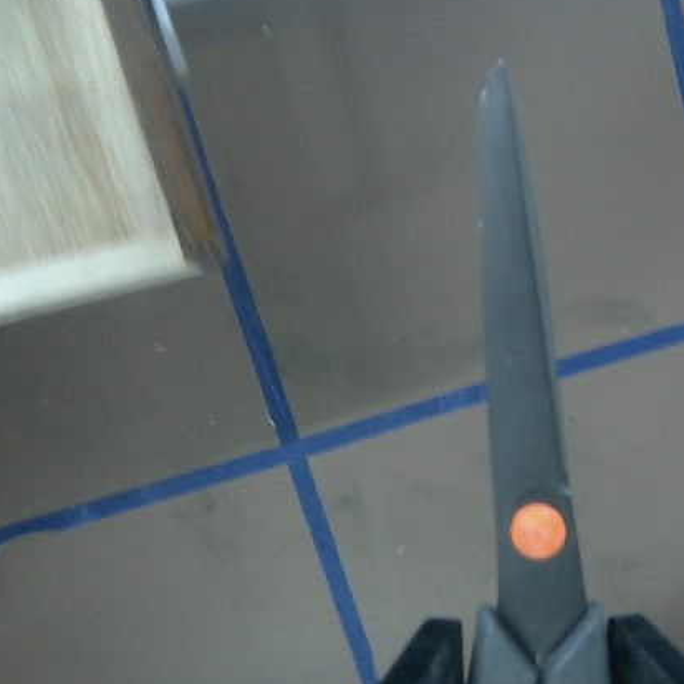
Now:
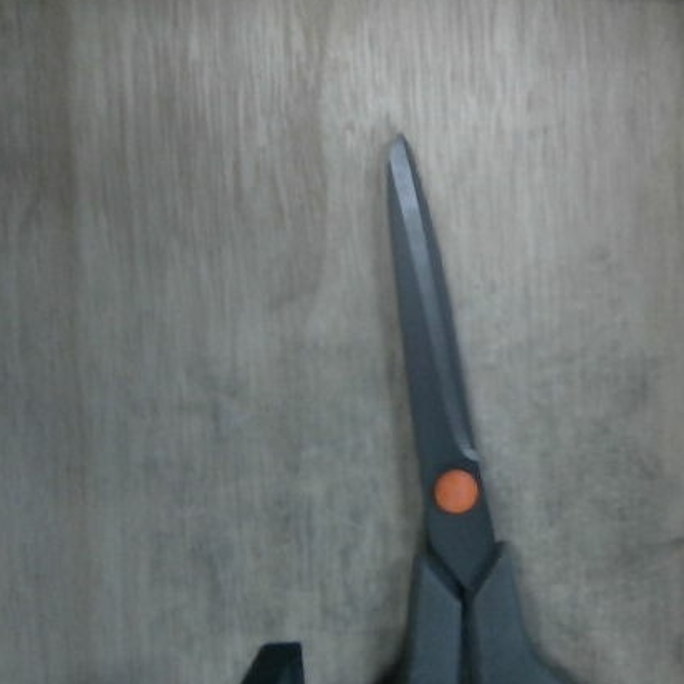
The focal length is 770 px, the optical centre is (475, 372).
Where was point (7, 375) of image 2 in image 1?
out of view
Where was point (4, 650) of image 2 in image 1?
out of view
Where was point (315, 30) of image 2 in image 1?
out of view
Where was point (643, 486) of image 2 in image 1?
out of view
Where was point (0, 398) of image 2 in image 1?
out of view
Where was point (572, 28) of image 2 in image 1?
out of view
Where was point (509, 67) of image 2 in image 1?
out of view
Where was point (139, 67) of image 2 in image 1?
out of view
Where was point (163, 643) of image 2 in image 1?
out of view
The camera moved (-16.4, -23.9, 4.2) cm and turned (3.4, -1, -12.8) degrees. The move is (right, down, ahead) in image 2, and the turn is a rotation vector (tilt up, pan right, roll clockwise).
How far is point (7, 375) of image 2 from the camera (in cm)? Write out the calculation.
In image 1: out of view, so can't triangulate
Depth by eye: about 16.3 cm
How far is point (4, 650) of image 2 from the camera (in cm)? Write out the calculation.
In image 1: out of view, so can't triangulate
Depth by eye: about 16.9 cm
